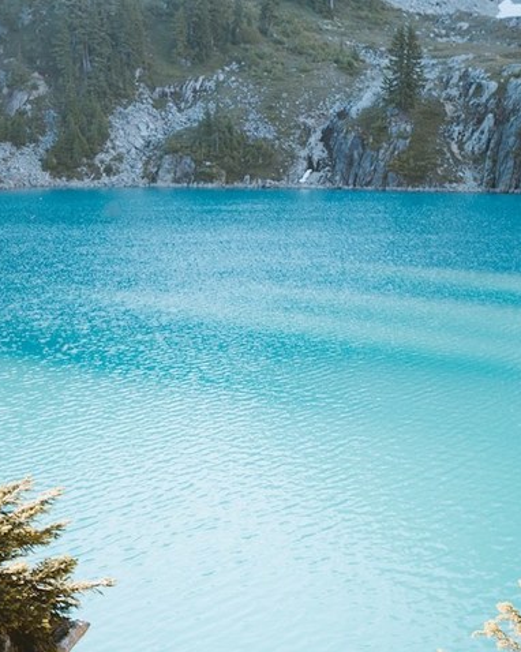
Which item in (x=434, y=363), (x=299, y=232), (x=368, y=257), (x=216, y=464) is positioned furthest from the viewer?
(x=299, y=232)

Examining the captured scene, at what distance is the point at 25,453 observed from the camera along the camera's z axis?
83.2ft

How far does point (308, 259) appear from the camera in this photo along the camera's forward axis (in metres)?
63.0

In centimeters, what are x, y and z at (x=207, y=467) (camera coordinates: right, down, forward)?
(-145, 386, 2506)

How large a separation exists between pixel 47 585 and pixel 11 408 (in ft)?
67.5

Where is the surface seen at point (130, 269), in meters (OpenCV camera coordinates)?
(-8.48, -3.70, 58.67)

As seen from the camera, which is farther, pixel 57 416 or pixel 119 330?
pixel 119 330

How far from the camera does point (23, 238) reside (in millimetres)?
74031

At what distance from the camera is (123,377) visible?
33.9m

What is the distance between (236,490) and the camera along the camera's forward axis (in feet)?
77.4

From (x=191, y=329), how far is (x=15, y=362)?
9.32m

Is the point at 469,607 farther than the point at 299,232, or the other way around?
the point at 299,232

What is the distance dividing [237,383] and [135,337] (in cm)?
869

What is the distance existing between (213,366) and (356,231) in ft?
151

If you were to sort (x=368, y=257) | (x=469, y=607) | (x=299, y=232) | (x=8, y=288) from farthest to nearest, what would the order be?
(x=299, y=232), (x=368, y=257), (x=8, y=288), (x=469, y=607)

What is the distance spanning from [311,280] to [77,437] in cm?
2952

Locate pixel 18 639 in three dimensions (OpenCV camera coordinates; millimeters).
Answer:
(-2483, 3201, 9416)

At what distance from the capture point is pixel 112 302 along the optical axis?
47778mm

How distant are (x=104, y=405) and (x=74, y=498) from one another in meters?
7.42

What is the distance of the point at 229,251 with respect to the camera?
67.7 meters

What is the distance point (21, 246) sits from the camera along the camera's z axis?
68.9m

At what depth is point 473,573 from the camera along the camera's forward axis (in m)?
19.3

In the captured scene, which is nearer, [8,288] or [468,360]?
[468,360]
